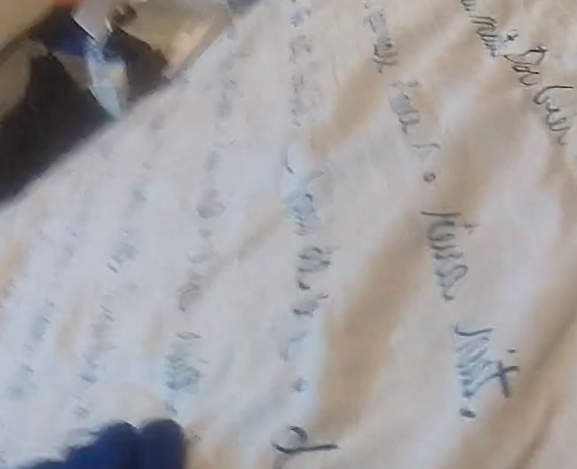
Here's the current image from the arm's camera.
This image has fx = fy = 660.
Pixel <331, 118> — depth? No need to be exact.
0.37 m
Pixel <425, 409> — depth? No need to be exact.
0.20 m
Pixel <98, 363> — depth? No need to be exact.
0.33 m
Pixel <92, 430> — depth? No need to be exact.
0.29 m
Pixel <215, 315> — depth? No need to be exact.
0.30 m
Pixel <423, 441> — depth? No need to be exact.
0.19 m
